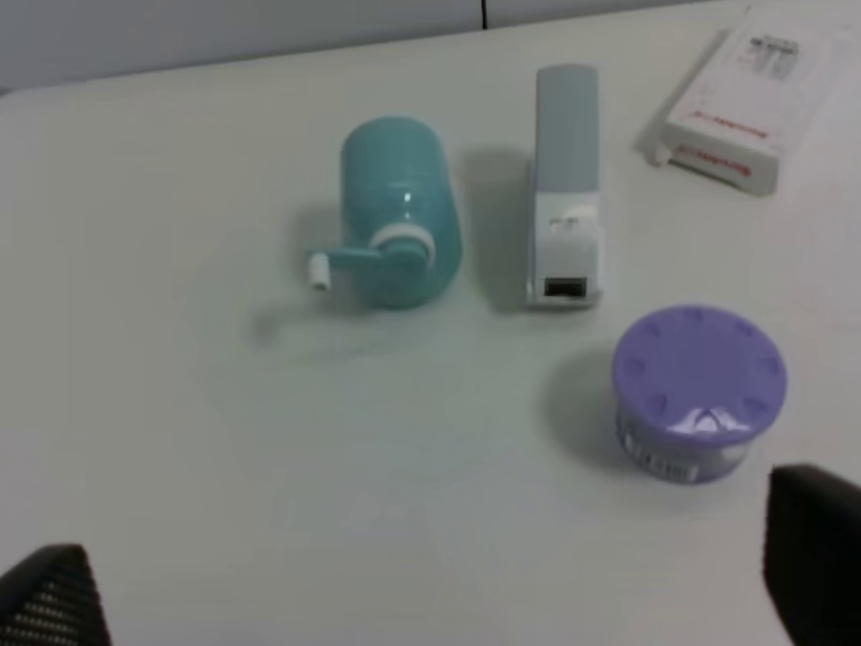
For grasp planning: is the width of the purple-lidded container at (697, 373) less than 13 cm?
Yes.
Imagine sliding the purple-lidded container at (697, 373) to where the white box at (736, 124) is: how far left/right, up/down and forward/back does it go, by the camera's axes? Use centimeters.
Right: 6.8 cm; up: 14.8 cm; forward: 14.1 cm.
